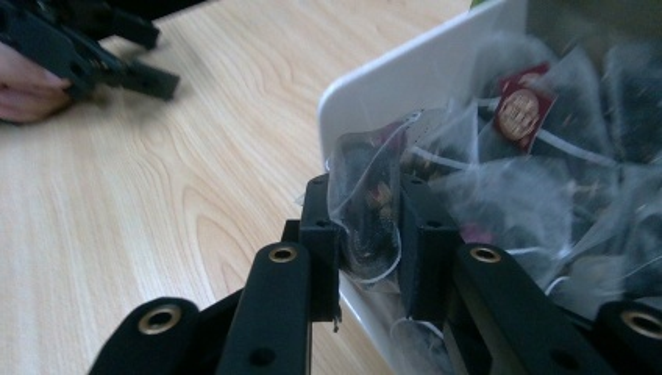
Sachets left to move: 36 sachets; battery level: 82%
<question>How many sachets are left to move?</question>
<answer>There are 36 sachets left to move.</answer>
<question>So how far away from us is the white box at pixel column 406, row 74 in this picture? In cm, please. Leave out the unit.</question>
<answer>11.9</answer>
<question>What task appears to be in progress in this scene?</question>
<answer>The gripper appears to be moving a translucent sachet into or out of a container of similar sachets.</answer>
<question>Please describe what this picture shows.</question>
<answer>The picture shows a black gripper holding a translucent mesh sachet beside a white container filled with similar sachets on a light wood-grain surface, with part of a hand and another black device at the upper left.</answer>
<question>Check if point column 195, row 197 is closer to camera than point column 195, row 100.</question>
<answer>Yes.</answer>
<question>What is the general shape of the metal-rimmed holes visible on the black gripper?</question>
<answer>The metal-rimmed holes are round.</answer>
